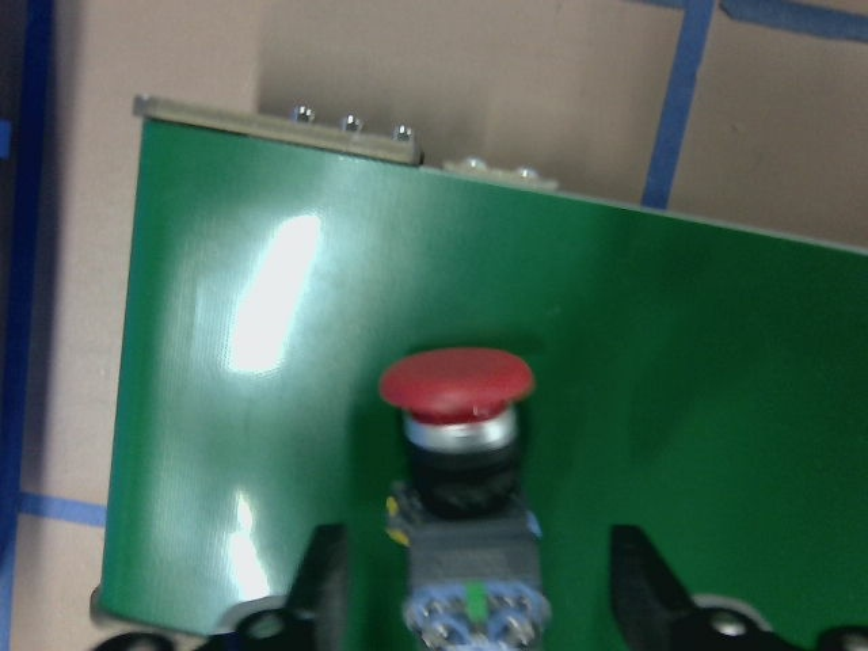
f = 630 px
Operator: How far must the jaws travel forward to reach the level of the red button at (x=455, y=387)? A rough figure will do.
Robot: Approximately 1 cm.
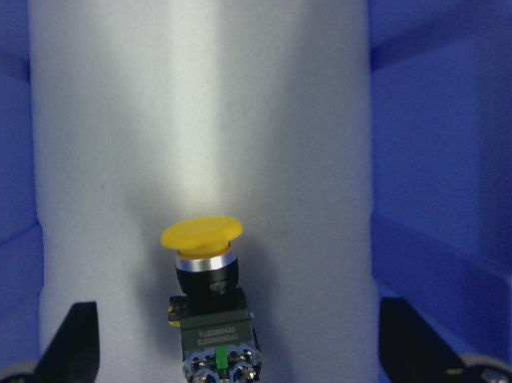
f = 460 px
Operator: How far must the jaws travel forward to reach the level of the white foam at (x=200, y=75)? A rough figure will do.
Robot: Approximately 9 cm.
